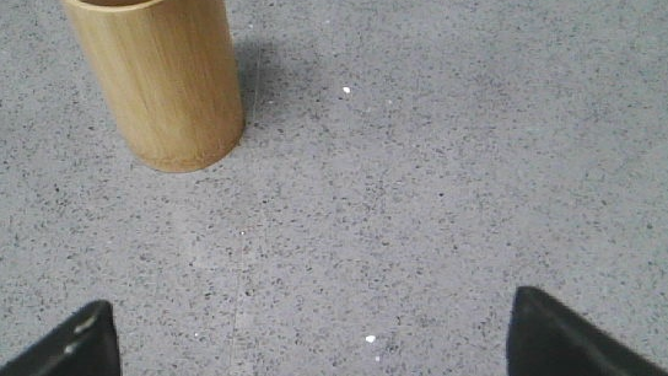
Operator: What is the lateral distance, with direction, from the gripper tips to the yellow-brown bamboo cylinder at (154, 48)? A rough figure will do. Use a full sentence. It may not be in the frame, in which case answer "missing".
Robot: Compared with the fingertips, the yellow-brown bamboo cylinder at (154, 48) sits off to the side by 81 millimetres to the left.
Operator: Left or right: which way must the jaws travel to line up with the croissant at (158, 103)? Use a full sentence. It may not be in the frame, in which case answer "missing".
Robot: missing
